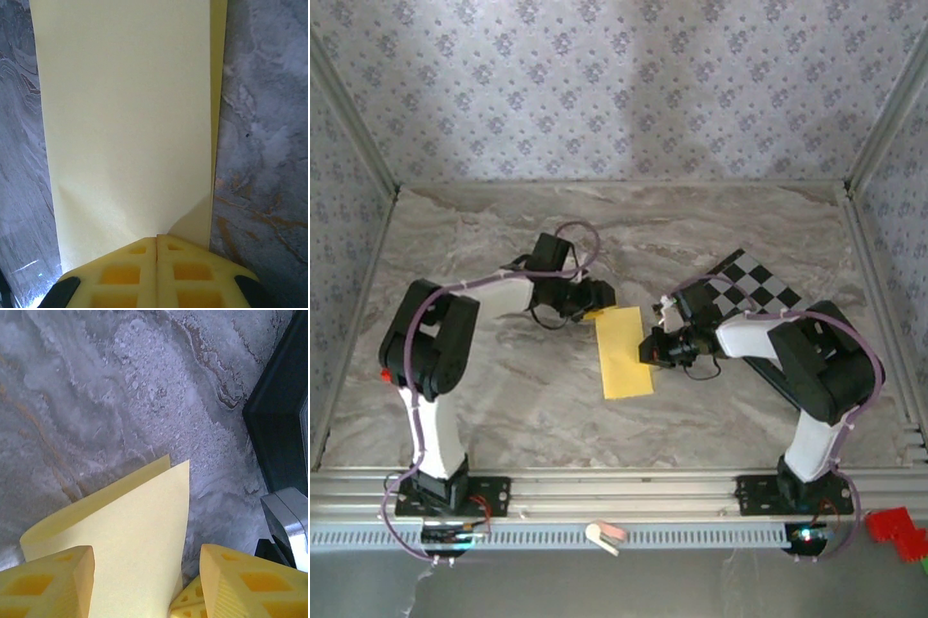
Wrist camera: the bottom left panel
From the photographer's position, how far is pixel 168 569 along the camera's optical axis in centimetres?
17.7

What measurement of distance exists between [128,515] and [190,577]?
0.103m

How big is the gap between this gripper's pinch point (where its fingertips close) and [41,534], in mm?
44

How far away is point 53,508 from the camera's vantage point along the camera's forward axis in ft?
0.344

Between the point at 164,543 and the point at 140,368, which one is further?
the point at 164,543

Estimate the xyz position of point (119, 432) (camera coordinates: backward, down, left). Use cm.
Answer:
(-12.4, -1.6, 1.7)

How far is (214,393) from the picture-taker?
18.0 centimetres

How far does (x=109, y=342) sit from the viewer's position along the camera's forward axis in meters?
0.110

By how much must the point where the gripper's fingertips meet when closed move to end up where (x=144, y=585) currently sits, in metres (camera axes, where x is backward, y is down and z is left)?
(-0.067, 0.043, 0.003)

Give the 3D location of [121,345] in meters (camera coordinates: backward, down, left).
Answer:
(-0.115, -0.055, 0.015)

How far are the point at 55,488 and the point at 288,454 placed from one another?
0.214 meters

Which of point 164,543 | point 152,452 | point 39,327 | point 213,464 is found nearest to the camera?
point 39,327

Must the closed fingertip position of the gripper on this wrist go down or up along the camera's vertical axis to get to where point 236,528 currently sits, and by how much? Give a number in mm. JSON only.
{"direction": "down", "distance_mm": 29}

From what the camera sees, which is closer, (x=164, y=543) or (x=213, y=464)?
(x=164, y=543)

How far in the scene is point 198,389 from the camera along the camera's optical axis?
0.164 meters

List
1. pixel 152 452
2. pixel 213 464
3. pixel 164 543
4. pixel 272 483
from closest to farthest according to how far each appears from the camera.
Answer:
pixel 152 452
pixel 164 543
pixel 213 464
pixel 272 483

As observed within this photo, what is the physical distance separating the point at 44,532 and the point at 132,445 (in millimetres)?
59

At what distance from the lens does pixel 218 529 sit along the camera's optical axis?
22.4cm

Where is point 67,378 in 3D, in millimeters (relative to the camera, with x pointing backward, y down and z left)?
(-99, -34, 35)

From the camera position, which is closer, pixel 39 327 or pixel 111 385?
pixel 39 327

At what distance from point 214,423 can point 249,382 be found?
6.0 cm

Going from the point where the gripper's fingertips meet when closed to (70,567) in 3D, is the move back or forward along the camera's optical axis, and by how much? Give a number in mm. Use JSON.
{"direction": "back", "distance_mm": 21}

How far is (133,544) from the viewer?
0.144m

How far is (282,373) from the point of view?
8.83 inches

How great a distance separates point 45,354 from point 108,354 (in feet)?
0.096

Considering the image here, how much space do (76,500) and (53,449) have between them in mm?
26

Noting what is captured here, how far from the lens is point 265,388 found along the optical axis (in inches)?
8.75
